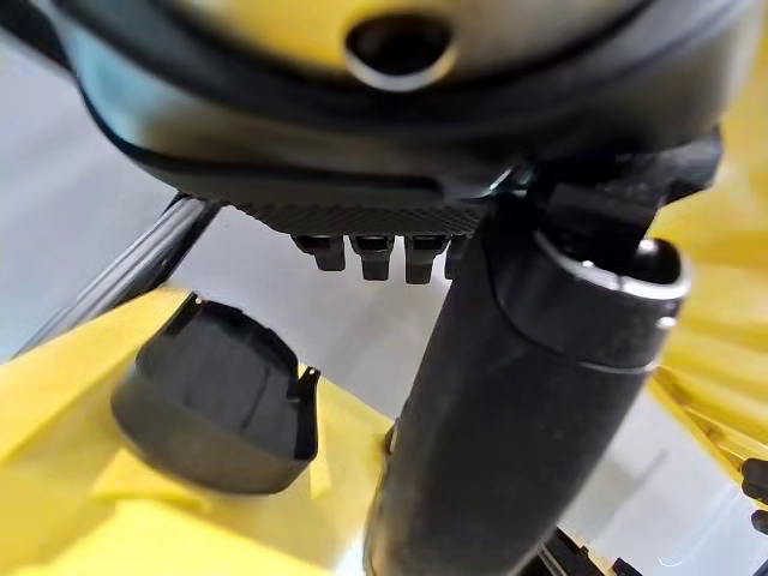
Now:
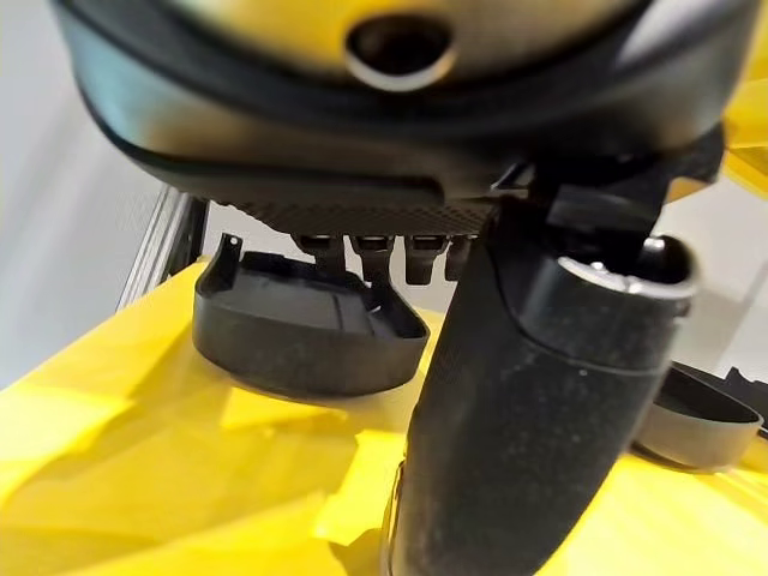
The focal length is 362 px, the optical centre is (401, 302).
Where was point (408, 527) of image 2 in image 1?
on the gripper
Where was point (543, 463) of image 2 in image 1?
on the gripper
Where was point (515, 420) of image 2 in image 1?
on the gripper
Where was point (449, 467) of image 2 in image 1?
on the gripper
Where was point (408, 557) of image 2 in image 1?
on the gripper
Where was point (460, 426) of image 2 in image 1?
on the gripper
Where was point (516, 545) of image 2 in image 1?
on the gripper
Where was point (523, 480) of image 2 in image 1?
on the gripper
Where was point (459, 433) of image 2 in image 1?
on the gripper
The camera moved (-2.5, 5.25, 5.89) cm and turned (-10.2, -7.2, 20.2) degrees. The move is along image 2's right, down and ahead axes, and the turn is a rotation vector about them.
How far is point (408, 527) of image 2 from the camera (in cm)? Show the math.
Match in image 1: it moves with the camera, so can't triangulate
Depth ≈ 7.9 cm
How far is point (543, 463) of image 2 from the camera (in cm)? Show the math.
Match in image 1: it moves with the camera, so can't triangulate
Depth ≈ 6.2 cm
